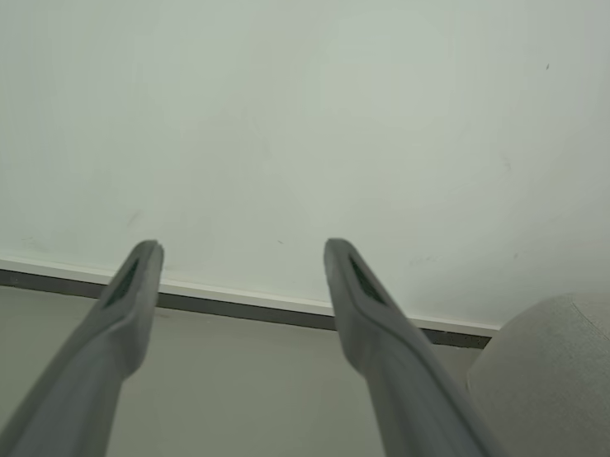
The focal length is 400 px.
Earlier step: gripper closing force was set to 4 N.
Find the distance between the spot at (580, 393) and pixel (343, 74). Measure in millimetres.
Answer: roughly 530 millimetres
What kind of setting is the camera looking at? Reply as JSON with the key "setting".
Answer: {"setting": "indoors, facing a plain pale wall where it meets the floor"}
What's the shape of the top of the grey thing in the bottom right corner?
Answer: rounded, curved
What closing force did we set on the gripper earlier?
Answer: The gripper closing force was set to 4 N.
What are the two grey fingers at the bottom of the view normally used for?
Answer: gripping and holding objects
